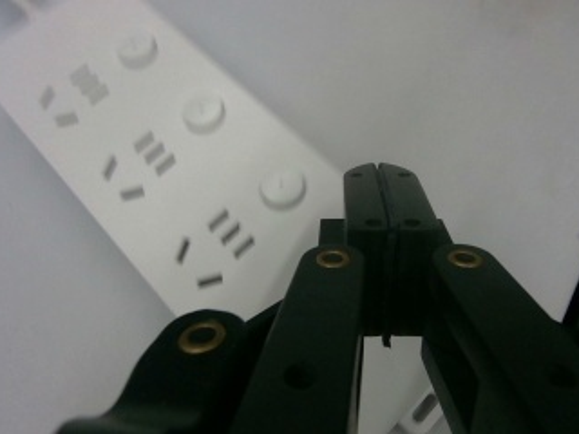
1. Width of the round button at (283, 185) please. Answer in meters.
0.014 m
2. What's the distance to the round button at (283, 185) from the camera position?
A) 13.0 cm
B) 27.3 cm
A)
